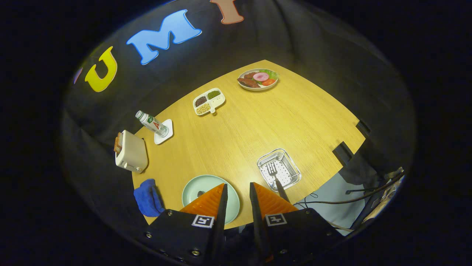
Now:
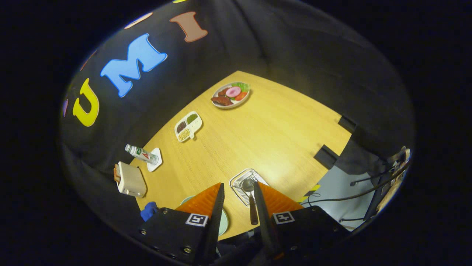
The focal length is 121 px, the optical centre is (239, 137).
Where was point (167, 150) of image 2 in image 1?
[180, 123]
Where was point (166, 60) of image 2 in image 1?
[199, 36]
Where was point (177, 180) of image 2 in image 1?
[186, 155]
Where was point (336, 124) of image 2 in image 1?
[354, 126]
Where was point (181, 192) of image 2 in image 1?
[189, 170]
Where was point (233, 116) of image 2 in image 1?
[259, 98]
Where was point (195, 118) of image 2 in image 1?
[218, 95]
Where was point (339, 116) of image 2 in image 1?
[357, 120]
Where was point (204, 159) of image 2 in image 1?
[223, 137]
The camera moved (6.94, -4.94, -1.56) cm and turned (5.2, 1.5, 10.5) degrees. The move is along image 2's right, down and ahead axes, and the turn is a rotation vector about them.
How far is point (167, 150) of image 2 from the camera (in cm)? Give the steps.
In image 1: (180, 123)
Lens distortion: too large to triangulate
Depth by eye: about 55.4 cm
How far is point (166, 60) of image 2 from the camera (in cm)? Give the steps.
In image 1: (199, 36)
Lens distortion: too large to triangulate
Depth by eye: about 39.5 cm
